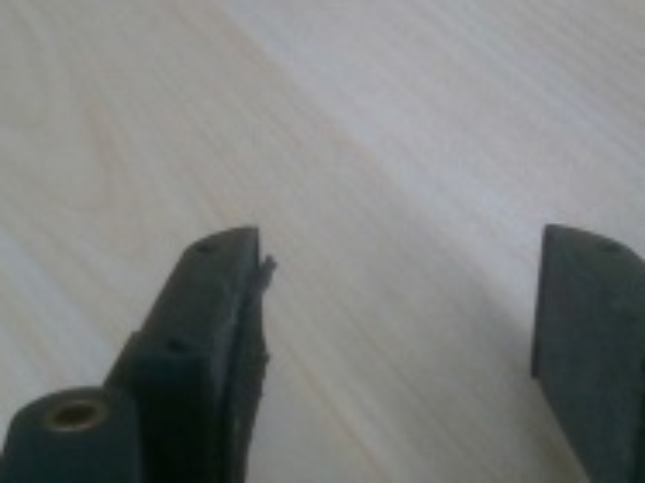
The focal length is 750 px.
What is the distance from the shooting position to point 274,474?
0.404 feet

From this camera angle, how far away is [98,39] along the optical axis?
6.80 inches

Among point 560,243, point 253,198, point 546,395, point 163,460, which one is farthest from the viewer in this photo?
point 253,198

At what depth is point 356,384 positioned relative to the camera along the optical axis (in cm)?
12.5

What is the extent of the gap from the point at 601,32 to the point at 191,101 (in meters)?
0.08

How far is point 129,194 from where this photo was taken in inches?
6.03

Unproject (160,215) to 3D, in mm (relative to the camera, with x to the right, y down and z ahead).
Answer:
(-32, -5, 149)

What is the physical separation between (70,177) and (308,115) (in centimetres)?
5.3

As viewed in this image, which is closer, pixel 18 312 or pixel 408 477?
pixel 408 477

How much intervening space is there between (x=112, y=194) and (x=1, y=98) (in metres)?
0.04

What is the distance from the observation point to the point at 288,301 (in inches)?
5.28

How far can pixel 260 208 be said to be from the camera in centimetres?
14.3

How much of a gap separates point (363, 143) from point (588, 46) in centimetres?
4.5

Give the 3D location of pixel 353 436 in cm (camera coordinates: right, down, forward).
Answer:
(0.5, 3.2, 12.2)

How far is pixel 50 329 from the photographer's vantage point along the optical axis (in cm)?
14.7

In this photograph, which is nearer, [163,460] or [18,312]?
[163,460]

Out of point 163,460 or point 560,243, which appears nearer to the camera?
point 163,460

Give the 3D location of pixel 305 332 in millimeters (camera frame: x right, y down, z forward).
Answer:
(-3, 16, 131)

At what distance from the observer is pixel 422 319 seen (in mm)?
126

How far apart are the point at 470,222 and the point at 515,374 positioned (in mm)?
27

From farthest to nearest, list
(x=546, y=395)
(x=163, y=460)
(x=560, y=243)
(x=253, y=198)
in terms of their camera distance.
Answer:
(x=253, y=198) > (x=546, y=395) > (x=560, y=243) > (x=163, y=460)

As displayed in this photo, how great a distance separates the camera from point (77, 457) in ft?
0.21

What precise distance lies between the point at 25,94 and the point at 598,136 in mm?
125
